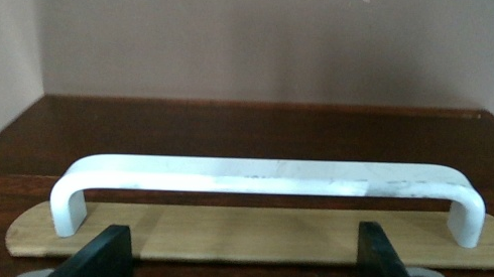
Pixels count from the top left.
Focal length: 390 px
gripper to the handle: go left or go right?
left
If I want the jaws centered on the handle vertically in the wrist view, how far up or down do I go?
3.3 centimeters up
